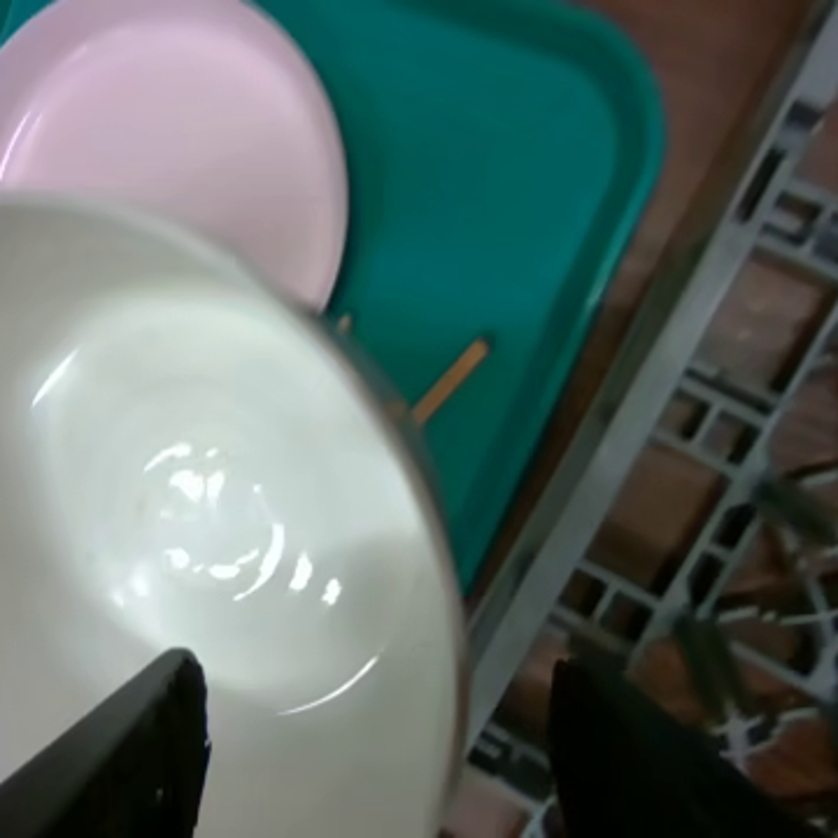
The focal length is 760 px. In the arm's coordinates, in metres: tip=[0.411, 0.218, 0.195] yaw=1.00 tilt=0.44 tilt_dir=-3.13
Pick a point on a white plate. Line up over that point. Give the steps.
White plate: at (147, 103)
Spot straight below the gripper: (424, 615)
Error right in the picture ~ -0.151 m
Error up in the picture ~ 0.149 m
Picture right, in the arm's axes = (cos(yaw), sin(yaw)) = (cos(1.00), sin(1.00)) = (0.540, 0.841)
Picture up, in the arm's axes = (-sin(yaw), cos(yaw)) = (-0.841, 0.540)
Move = error right * picture right + error up * picture up = -0.151 * (0.540, 0.841) + 0.149 * (-0.841, 0.540) = (-0.207, -0.047) m
New position = tip + move = (0.411, 0.218) + (-0.207, -0.047) = (0.204, 0.171) m
Length of the move = sqrt((-0.207)**2 + (-0.047)**2) = 0.212 m
Lined up before the move (within 0.02 m)? 0.212 >= 0.02, so no
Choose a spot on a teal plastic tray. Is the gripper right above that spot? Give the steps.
Teal plastic tray: at (494, 91)
Spot straight below the gripper: (424, 615)
Error right in the picture ~ -0.009 m (measured in the arm's xy plane; from this camera angle, the point appears right of the landing spot)
Error up in the picture ~ 0.144 m
Picture right, in the arm's axes = (cos(yaw), sin(yaw)) = (cos(1.00), sin(1.00)) = (0.540, 0.841)
Picture up, in the arm's axes = (-sin(yaw), cos(yaw)) = (-0.841, 0.540)
Move = error right * picture right + error up * picture up = -0.009 * (0.540, 0.841) + 0.144 * (-0.841, 0.540) = (-0.126, 0.070) m
New position = tip + move = (0.411, 0.218) + (-0.126, 0.070) = (0.285, 0.288) m
Length of the move = sqrt((-0.126)**2 + 0.070**2) = 0.144 m
Lined up (within 0.02 m)? 0.144 >= 0.02, so no
